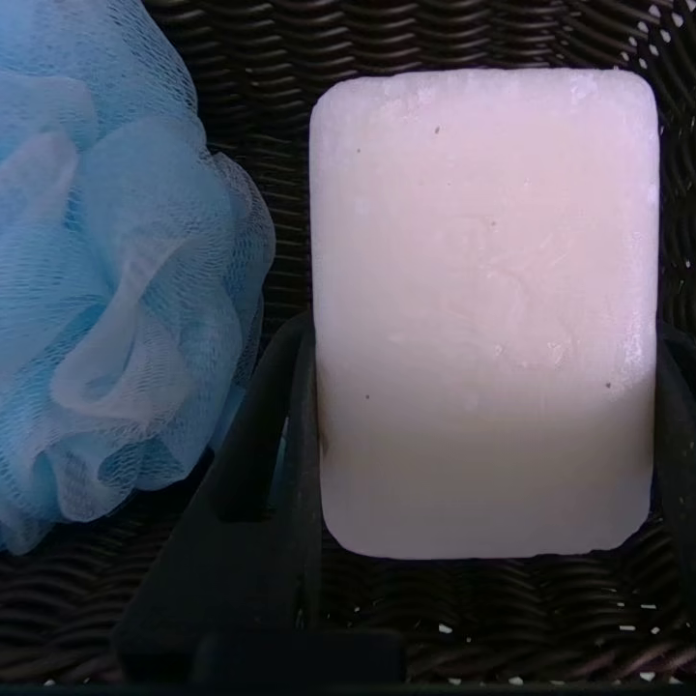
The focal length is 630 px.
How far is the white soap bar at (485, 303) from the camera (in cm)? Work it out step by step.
Physical size ≈ 8.7 cm
Opposite edges: (482, 70), (490, 555)
Size in the image = √((490 - 482)² + (555 - 70)²) = 485 px
Distance = focal length · physical size / size in the image = 630 · 8.7 / 485 = 11.3 cm
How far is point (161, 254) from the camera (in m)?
0.126
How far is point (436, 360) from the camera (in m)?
0.111
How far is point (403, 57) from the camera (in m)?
0.206
